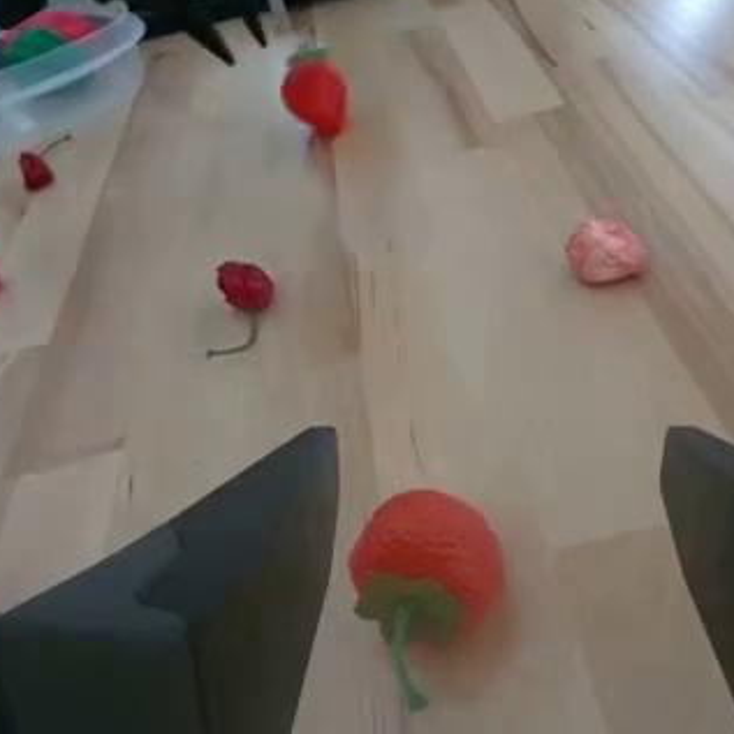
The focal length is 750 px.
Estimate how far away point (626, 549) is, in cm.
21.1
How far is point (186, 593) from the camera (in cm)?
6.1
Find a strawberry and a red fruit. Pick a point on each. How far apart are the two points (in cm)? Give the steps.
Strawberry: pixel (429, 552), depth: about 18.7 cm
Red fruit: pixel (316, 93), depth: about 42.0 cm
Offset across the image: about 19.7 cm
Depth offset = 42.0 - 18.7 = 23.3 cm
Total distance = sqrt(offset across the image^2 + depth offset^2) = sqrt(19.7^2 + 23.3^2) = 30.5 cm
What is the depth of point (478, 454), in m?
0.246
